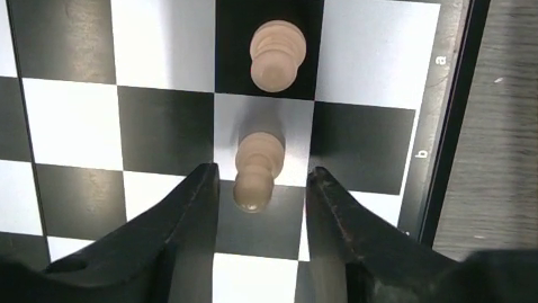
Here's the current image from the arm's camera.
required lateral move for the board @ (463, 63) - right
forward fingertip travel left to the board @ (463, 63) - 21 millimetres
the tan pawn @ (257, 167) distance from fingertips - 6 millimetres
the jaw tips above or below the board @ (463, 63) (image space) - below
